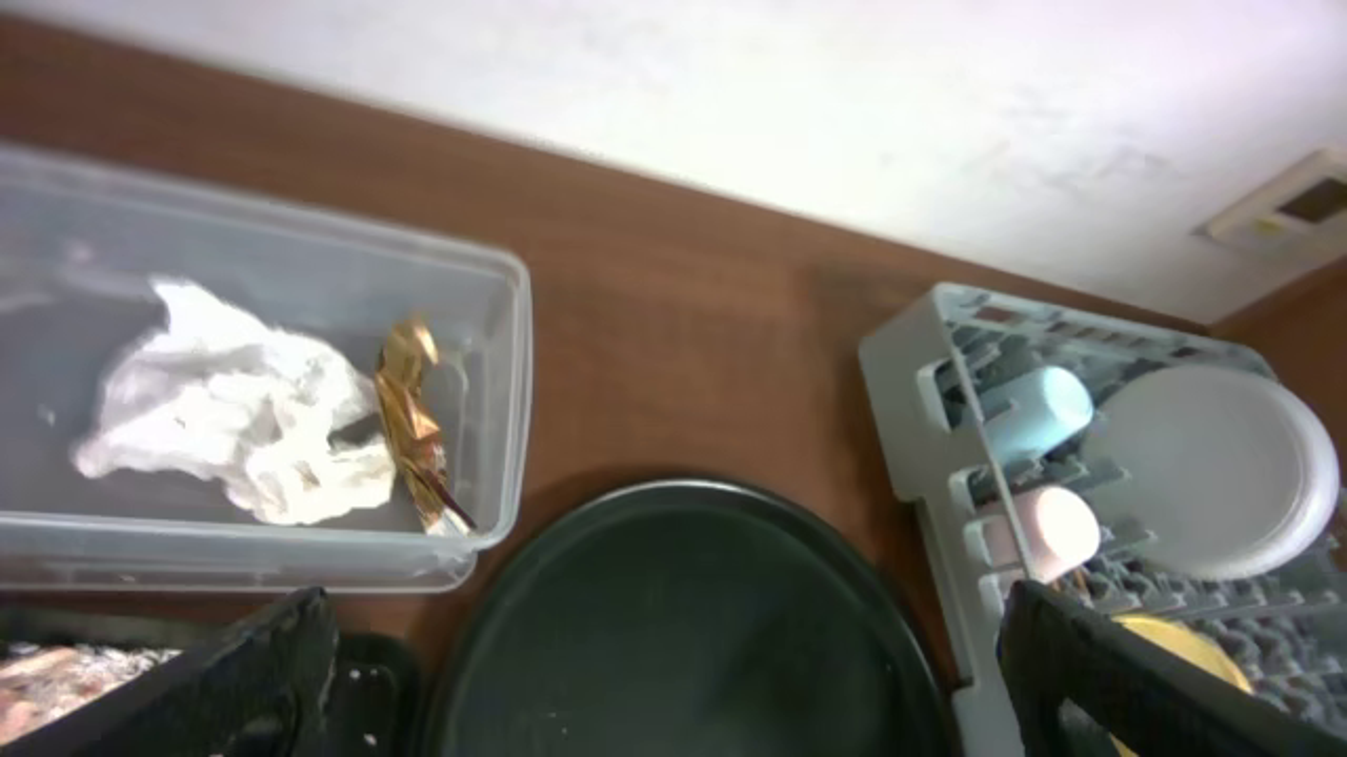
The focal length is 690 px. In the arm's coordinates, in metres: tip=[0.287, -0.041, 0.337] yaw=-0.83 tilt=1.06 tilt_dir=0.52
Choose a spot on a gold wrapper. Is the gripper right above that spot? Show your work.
Gold wrapper: pixel (409, 354)
Where the gripper would land: (430, 751)
Error right in the image ≈ -0.058 m
Error up in the image ≈ 0.220 m
Image right, in the arm's axes = (cos(yaw), sin(yaw)) = (cos(-0.83), sin(-0.83)) = (0.675, -0.738)
Image up, in the arm's axes = (-sin(yaw), cos(yaw)) = (0.738, 0.675)
Move = error right × image right + error up × image up = -0.058 × (0.675, -0.738) + 0.220 × (0.738, 0.675) = (0.123, 0.191) m
New position = tip + move = (0.287, -0.041) + (0.123, 0.191) = (0.410, 0.150) m
Distance to move = √(0.123² + 0.191²) = 0.227 m
Lined up (within 0.02 m)? 0.227 ≥ 0.02, so no
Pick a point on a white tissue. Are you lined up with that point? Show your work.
White tissue: pixel (232, 392)
Where the gripper would land: (430, 751)
Error right in the image ≈ -0.144 m
Error up in the image ≈ 0.171 m
Image right, in the arm's axes = (cos(yaw), sin(yaw)) = (cos(-0.83), sin(-0.83)) = (0.675, -0.738)
Image up, in the arm's axes = (-sin(yaw), cos(yaw)) = (0.738, 0.675)
Move = error right × image right + error up × image up = -0.144 × (0.675, -0.738) + 0.171 × (0.738, 0.675) = (0.029, 0.222) m
New position = tip + move = (0.287, -0.041) + (0.029, 0.222) = (0.316, 0.181) m
Distance to move = √(0.029² + 0.222²) = 0.224 m
Lined up (within 0.02 m)? 0.224 ≥ 0.02, so no
